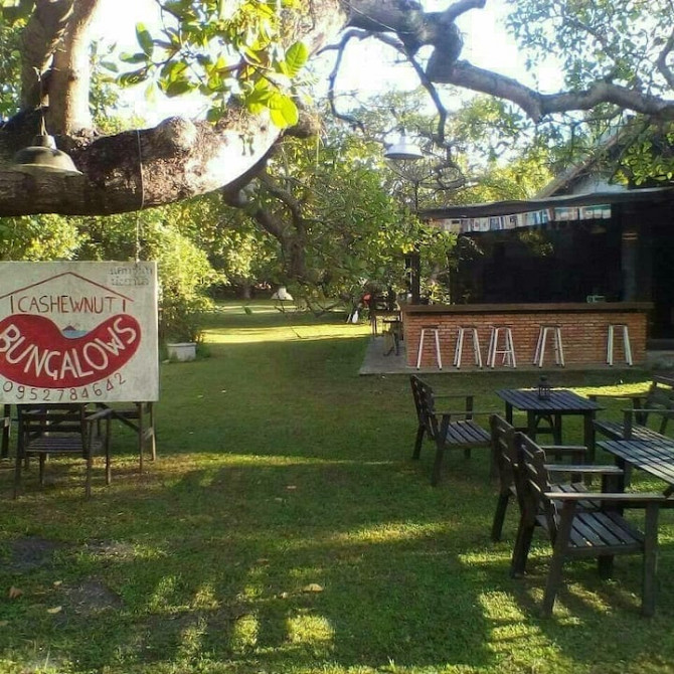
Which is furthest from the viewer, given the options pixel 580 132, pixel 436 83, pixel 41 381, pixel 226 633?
pixel 580 132

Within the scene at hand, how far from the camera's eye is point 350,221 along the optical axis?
805 centimetres

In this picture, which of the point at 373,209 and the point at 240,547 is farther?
the point at 373,209

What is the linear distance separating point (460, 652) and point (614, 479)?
159 centimetres

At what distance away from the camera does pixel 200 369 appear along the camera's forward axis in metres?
15.7

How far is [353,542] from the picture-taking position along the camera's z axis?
4.98 meters

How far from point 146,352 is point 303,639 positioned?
11.2ft

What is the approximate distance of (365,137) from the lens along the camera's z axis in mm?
11812

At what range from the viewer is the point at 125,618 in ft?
12.7

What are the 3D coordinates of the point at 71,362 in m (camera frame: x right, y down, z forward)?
(-2.25, 0.22, 6.27)

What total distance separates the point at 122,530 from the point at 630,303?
1101 cm

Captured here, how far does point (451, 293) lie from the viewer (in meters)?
19.8

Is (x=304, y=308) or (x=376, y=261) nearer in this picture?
(x=376, y=261)

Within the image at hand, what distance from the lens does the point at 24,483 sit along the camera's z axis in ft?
21.9

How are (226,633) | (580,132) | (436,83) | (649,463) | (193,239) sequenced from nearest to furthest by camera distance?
1. (226,633)
2. (649,463)
3. (436,83)
4. (580,132)
5. (193,239)

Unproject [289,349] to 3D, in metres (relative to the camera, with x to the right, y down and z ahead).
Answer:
(-1.29, 0.34, 19.97)

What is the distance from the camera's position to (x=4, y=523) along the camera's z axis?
5512 mm

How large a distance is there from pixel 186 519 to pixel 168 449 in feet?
8.85

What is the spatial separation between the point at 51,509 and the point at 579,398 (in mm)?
4855

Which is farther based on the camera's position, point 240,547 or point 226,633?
point 240,547

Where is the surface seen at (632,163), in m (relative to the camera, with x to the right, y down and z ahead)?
(4.82, -2.84, 12.06)

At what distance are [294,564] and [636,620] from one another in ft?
6.47

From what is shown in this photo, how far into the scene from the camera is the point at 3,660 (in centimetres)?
343
